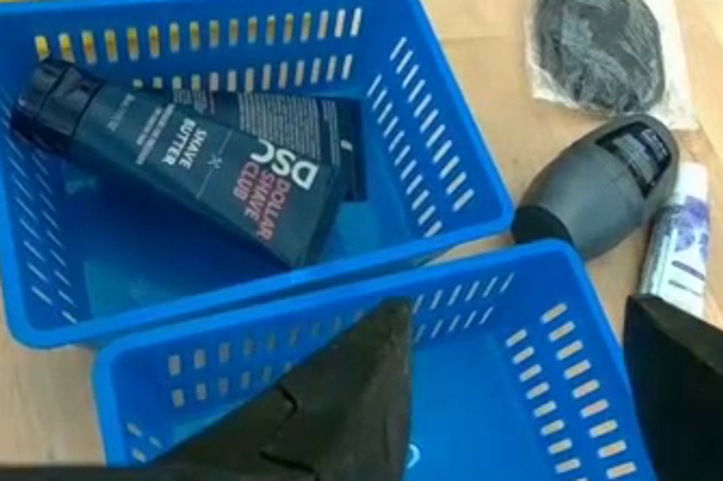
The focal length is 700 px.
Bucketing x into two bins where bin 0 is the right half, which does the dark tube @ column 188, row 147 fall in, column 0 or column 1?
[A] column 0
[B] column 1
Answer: B
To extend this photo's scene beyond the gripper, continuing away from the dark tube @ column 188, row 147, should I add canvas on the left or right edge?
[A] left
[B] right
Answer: B
